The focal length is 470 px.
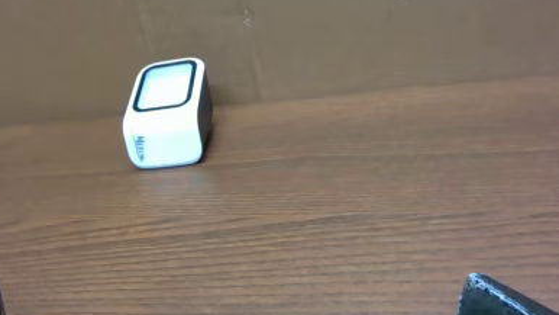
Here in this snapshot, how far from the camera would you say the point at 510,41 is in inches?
22.27

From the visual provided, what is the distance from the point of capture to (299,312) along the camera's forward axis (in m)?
0.330

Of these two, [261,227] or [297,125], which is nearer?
[261,227]

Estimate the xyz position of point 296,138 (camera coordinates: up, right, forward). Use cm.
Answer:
(2.2, 1.8, 54.5)

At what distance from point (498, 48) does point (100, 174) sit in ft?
1.616

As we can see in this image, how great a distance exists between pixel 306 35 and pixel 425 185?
26.3 centimetres

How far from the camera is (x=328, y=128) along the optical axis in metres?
0.554

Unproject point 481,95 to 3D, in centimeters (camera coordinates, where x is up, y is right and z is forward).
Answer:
(7.3, 23.0, 56.4)

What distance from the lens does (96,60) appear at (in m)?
0.673

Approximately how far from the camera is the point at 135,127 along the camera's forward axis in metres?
0.514

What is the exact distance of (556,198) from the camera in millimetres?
392

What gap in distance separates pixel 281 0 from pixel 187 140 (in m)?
0.216

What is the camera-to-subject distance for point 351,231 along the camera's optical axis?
1.295 ft

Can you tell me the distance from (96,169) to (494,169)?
1.417ft

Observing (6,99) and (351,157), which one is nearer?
(351,157)

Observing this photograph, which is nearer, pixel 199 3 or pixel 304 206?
pixel 304 206

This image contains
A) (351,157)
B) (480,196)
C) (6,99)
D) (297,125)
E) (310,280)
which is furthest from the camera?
(6,99)

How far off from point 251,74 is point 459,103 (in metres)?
0.262

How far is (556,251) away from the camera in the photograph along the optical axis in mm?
346

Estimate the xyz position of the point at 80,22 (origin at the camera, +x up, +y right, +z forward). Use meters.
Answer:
(0.196, -0.289, 0.645)

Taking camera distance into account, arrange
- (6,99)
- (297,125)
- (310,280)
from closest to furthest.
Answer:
(310,280)
(297,125)
(6,99)

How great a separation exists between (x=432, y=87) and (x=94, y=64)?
1.557 ft

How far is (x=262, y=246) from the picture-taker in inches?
15.52
